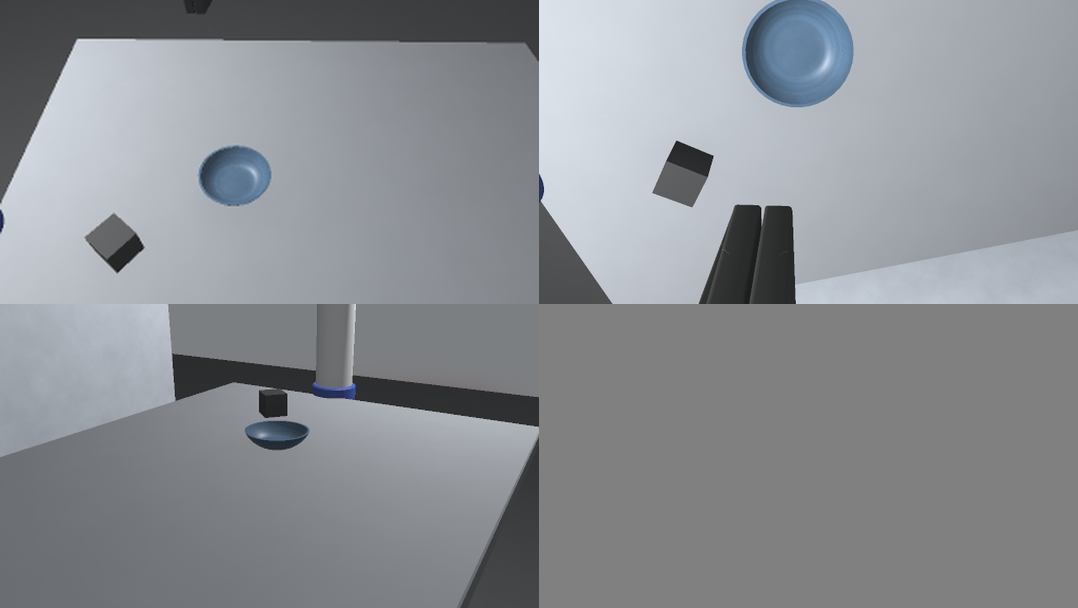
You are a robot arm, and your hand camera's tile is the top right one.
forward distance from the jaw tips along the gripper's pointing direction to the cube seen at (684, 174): 21.6cm
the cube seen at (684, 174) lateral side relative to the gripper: Left
